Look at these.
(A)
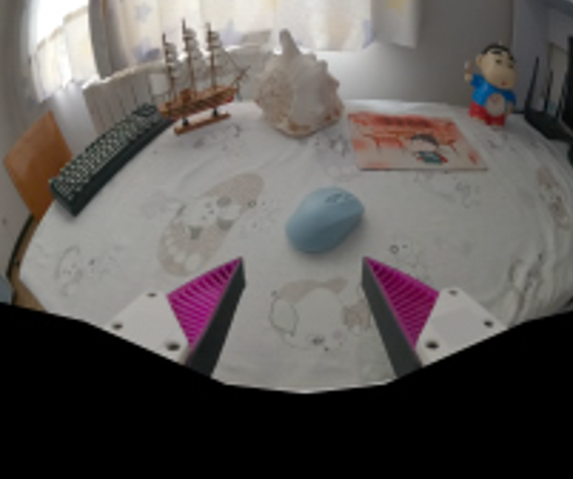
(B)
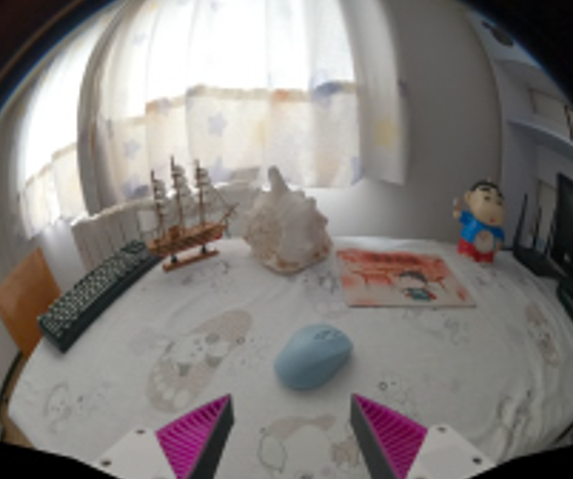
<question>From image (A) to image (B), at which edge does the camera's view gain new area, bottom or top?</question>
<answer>Top.</answer>
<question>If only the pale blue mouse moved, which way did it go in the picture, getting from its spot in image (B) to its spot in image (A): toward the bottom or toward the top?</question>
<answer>Toward the top.</answer>
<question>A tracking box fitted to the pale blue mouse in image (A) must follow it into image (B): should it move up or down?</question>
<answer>Down.</answer>
